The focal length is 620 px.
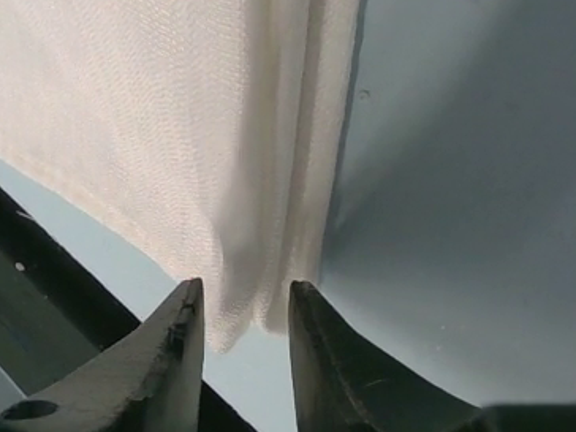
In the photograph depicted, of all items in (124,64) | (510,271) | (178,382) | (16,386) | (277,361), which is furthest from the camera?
(16,386)

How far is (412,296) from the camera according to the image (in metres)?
0.138

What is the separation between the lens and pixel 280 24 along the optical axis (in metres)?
0.123

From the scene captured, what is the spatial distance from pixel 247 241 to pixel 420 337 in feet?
0.156

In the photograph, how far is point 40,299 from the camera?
284mm

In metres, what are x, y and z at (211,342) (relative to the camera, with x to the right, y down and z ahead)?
(-0.023, 0.038, 0.184)

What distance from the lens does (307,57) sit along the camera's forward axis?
0.125 metres

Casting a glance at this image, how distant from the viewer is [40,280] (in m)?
0.281

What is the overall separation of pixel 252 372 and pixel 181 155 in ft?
0.250

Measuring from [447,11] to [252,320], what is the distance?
0.339 ft

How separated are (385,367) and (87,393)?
0.042 m

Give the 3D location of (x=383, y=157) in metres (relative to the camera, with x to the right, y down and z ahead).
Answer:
(0.019, -0.012, 0.126)

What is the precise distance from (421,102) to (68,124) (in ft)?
0.413

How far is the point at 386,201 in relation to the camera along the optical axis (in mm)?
131

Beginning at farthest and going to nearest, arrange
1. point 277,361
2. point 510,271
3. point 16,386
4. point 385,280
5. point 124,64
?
point 16,386 → point 277,361 → point 124,64 → point 385,280 → point 510,271

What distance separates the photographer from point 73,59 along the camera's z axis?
6.97 inches

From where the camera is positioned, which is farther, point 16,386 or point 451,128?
point 16,386

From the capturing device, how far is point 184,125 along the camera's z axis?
155mm

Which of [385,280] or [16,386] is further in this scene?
[16,386]

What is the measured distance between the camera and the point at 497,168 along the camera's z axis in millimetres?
112

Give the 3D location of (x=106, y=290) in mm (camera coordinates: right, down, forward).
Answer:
(-74, 31, 250)

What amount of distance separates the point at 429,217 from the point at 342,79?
0.032 meters

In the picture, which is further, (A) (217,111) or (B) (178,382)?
(A) (217,111)
